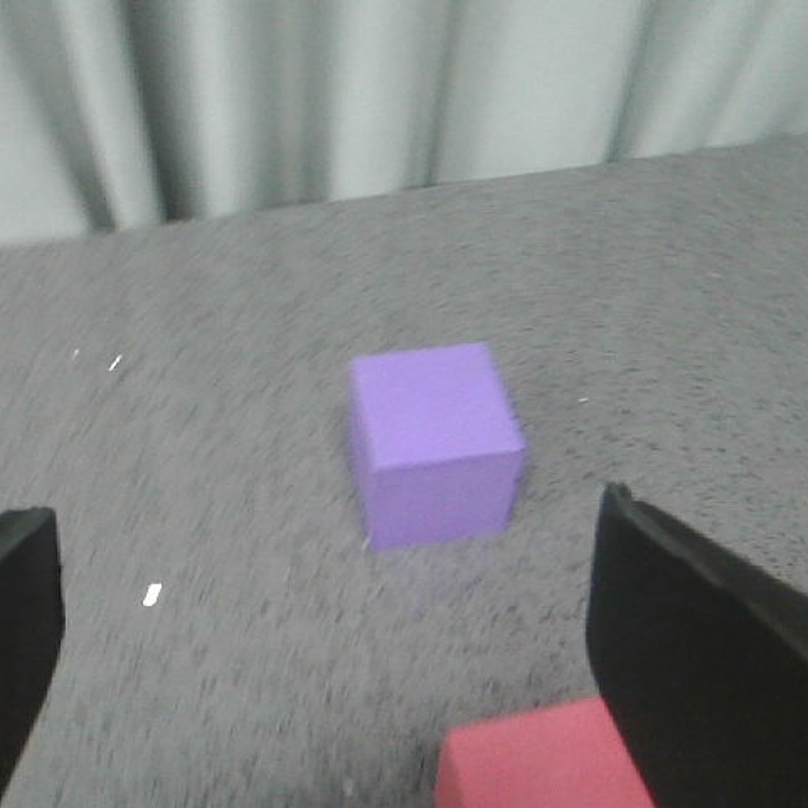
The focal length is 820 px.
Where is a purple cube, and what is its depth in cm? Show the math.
Position in the image: (440, 446)
Endpoints: (425, 350), (450, 539)
Size in the image = sqrt((450 - 425)^2 + (539 - 350)^2) = 191 px
Actual size ≈ 8.3 cm
Distance from the camera = focal length * actual size / size in the image = 820 * 8.3 / 191 = 35.6 cm
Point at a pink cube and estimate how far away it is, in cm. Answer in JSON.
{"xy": [559, 756], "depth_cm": 24.6}
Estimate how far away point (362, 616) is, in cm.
34.2
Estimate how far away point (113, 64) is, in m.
0.469
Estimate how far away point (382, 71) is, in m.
0.499
